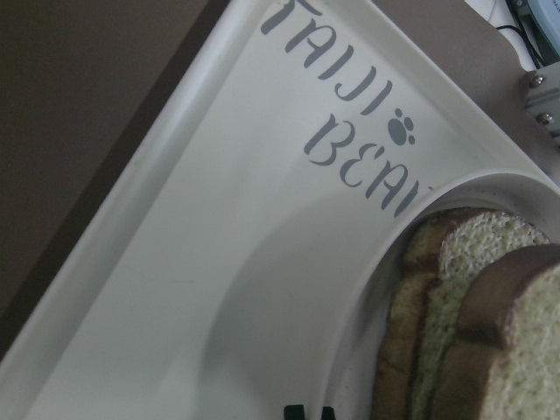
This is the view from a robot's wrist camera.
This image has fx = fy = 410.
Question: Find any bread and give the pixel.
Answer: (472, 323)

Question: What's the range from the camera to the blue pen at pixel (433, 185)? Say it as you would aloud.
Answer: Not in the image.

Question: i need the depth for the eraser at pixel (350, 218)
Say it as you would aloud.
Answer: Eraser not visible.

